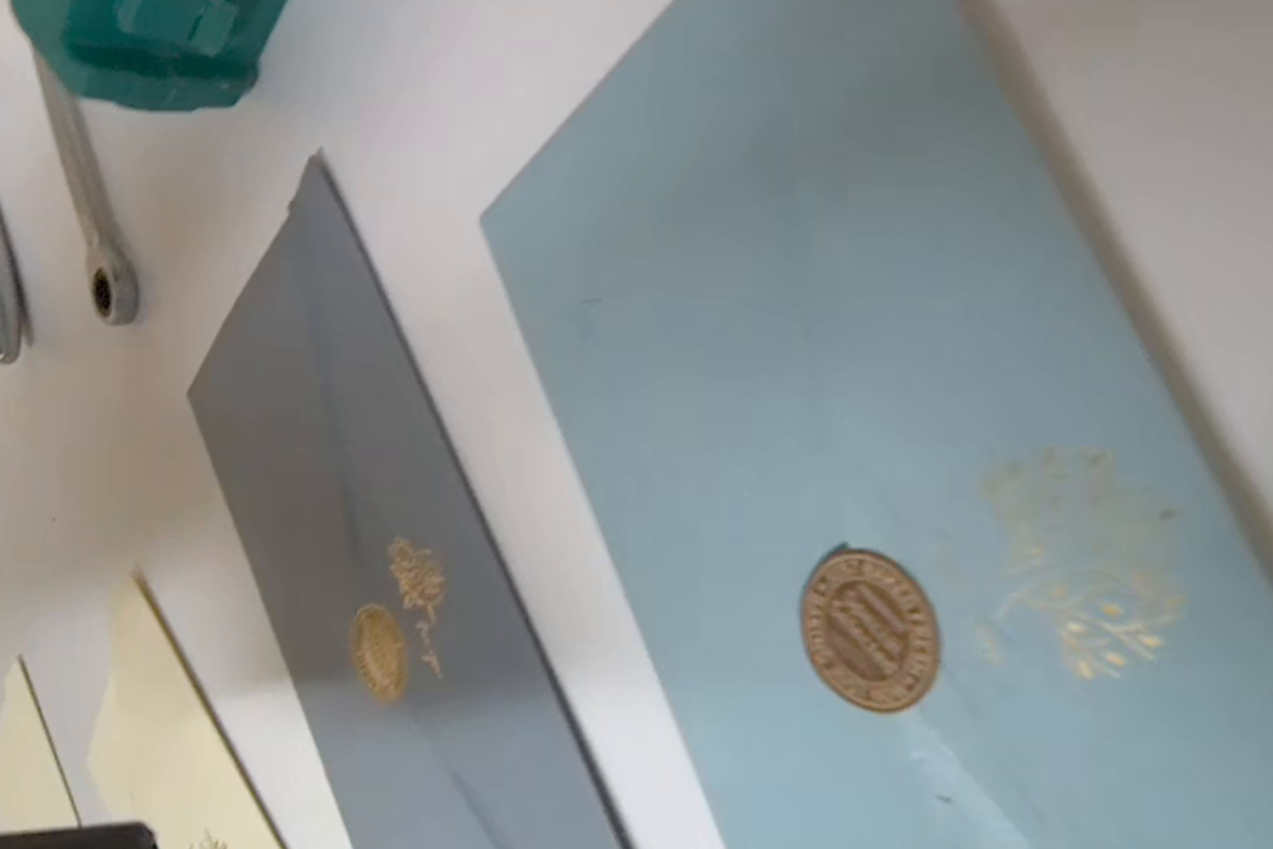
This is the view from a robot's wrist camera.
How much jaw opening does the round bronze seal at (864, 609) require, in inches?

0.9

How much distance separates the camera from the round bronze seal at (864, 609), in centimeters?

17.5

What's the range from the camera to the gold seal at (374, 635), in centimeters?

28.0

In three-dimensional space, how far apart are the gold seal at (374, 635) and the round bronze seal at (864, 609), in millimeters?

150

